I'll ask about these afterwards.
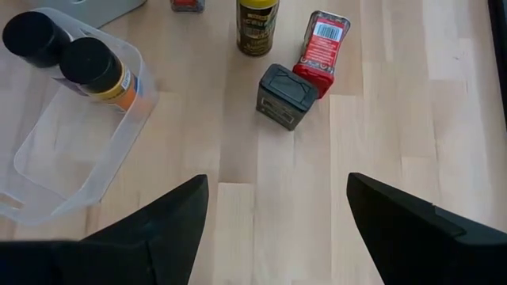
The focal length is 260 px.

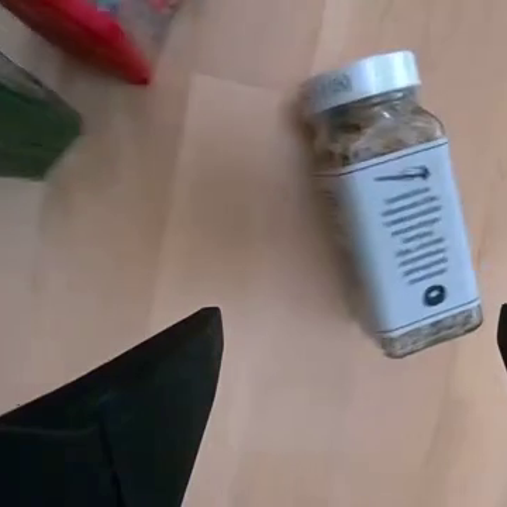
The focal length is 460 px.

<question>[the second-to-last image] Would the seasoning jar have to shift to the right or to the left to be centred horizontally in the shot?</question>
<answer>right</answer>
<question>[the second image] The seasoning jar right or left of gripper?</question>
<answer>right</answer>
